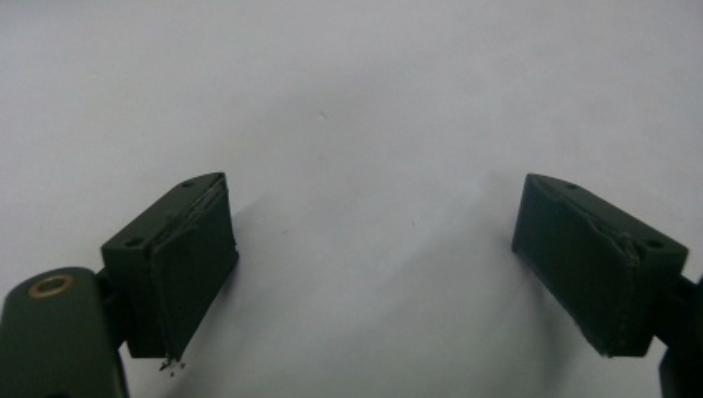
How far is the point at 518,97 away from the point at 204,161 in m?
0.108

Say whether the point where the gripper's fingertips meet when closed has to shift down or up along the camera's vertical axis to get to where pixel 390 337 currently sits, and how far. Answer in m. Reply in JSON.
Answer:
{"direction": "down", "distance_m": 0.034}

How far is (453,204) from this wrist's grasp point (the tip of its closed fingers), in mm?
21

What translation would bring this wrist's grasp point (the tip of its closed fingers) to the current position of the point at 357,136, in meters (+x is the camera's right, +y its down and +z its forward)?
(-0.008, -0.022, 0.006)

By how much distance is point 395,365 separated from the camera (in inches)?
3.54

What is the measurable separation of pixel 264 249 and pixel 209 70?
7.1 centimetres

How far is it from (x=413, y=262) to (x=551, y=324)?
39 millimetres

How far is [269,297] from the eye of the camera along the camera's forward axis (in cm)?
9.6

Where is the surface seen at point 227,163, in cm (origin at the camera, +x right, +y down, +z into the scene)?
(-3.9, -1.1, 11.3)

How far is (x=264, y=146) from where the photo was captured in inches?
4.56

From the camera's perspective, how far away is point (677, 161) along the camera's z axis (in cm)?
11.5

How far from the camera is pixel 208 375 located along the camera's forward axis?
8.8 centimetres

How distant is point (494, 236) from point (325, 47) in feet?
0.295

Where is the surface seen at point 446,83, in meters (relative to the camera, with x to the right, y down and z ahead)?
(0.034, -0.041, 0.128)

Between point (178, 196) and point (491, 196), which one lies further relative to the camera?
point (491, 196)

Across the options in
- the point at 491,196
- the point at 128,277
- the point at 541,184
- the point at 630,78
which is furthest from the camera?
the point at 630,78

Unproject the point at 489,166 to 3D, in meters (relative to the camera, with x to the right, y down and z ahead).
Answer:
(0.044, -0.010, 0.114)

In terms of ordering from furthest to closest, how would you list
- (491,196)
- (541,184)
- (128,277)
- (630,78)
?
(630,78) → (491,196) → (541,184) → (128,277)

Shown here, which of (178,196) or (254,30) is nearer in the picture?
(178,196)

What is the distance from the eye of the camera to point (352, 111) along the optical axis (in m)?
0.122

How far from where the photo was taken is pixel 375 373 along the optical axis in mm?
89

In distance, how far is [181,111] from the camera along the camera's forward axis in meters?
0.121

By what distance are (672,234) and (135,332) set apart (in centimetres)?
13.9

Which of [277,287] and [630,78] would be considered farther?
[630,78]

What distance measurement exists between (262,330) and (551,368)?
7.4cm

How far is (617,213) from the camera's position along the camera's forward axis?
0.071 metres

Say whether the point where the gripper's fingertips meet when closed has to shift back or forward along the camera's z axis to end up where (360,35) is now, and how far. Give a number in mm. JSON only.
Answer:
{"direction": "forward", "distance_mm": 26}
